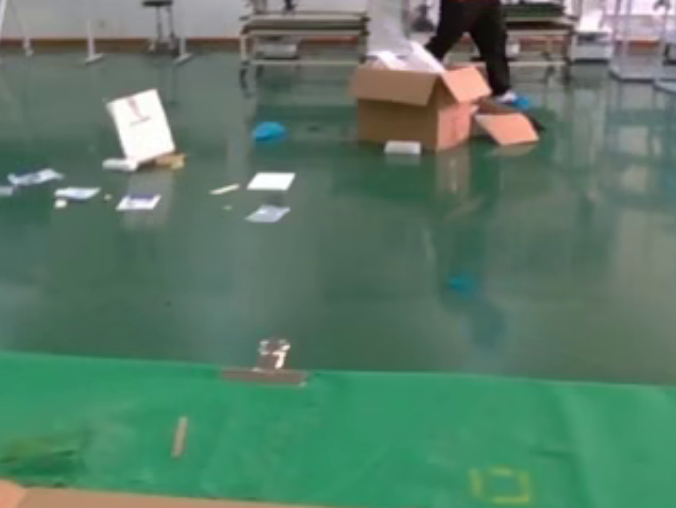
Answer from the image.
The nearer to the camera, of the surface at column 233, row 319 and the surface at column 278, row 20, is the surface at column 233, row 319.
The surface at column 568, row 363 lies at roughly 2.53 metres from the camera.
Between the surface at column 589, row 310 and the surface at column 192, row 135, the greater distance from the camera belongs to the surface at column 192, row 135.
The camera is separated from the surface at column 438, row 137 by 4.28 metres.
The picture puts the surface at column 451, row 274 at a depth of 3.10 metres.
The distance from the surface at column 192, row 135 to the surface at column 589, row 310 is 2.83 metres.
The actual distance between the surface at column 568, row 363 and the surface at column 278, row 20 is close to 4.78 metres.
